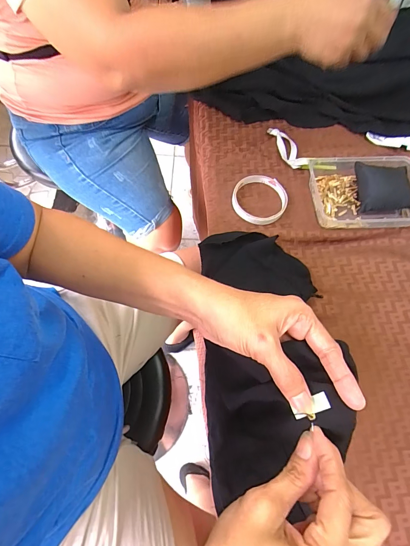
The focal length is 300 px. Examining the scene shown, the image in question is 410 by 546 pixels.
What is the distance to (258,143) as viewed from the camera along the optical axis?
1.703ft

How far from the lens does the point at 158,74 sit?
37.4cm

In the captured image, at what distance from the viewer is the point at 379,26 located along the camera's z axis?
345 mm

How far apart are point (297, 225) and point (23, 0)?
1.510 feet

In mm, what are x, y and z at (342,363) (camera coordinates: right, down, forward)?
(107, 70, 234)

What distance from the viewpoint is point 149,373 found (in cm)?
55.6

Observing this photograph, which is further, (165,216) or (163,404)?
(165,216)

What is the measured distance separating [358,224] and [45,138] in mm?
633

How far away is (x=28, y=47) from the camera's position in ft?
1.60

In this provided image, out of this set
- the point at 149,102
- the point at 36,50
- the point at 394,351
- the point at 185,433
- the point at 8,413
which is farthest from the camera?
the point at 185,433

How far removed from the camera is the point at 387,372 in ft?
1.32

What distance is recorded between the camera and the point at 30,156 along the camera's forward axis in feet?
2.27

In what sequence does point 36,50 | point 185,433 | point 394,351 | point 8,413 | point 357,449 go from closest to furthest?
point 8,413
point 357,449
point 394,351
point 36,50
point 185,433

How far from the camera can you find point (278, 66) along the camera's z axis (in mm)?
549

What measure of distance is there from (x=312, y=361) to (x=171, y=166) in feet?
4.30

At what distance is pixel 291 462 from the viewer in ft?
0.74

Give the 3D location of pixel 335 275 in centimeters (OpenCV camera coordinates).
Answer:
(19.7, 0.4, 45.3)

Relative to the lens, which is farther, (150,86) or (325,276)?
(325,276)

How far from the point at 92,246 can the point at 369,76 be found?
62.5 centimetres

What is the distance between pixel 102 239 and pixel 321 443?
0.26 m

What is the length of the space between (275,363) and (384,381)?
0.865 feet

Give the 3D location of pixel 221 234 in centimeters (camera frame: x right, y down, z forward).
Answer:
(2.4, -5.7, 44.5)
